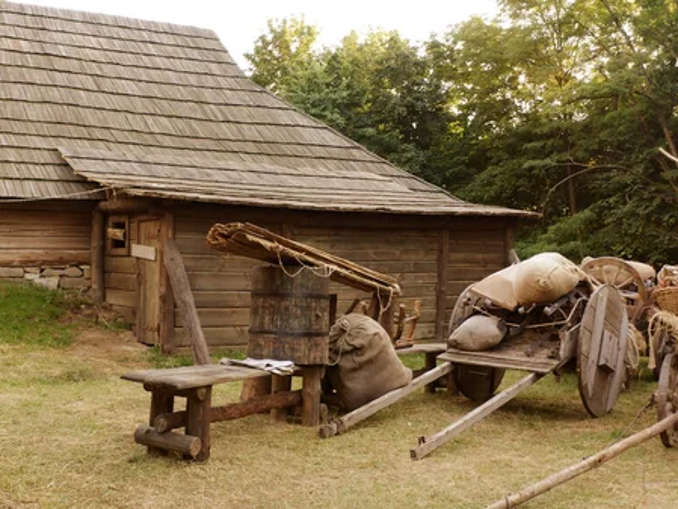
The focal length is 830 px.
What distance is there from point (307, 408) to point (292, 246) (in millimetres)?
1362

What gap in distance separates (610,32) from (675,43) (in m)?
2.34

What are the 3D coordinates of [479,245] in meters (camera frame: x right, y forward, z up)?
(2.33, 13.98, 0.15)

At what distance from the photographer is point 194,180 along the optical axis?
11.9 metres

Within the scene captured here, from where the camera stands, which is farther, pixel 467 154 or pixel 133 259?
pixel 467 154

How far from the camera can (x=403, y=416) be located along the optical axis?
762cm

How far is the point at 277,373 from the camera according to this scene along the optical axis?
21.5 ft

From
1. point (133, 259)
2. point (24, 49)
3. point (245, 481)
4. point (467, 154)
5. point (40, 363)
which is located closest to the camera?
point (245, 481)

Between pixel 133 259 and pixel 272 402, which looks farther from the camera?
pixel 133 259

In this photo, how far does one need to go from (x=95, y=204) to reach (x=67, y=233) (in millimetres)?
618

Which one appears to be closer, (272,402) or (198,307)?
(272,402)

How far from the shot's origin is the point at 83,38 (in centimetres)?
1613

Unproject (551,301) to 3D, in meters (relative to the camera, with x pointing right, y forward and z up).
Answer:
(1.92, 7.66, -0.42)

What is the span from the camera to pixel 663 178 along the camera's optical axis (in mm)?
19839

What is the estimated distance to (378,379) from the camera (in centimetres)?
720

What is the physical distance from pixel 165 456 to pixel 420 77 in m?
20.1

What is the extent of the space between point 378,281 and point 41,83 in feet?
29.5

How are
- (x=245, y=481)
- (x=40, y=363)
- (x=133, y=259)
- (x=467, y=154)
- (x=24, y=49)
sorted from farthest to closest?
1. (x=467, y=154)
2. (x=24, y=49)
3. (x=133, y=259)
4. (x=40, y=363)
5. (x=245, y=481)

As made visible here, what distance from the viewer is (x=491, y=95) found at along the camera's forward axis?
25202mm

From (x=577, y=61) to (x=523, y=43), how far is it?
1653 millimetres

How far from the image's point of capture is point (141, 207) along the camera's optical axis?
35.9 ft

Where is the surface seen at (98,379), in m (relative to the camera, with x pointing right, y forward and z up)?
(-2.66, 9.11, -1.39)

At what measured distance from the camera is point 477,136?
2485 centimetres
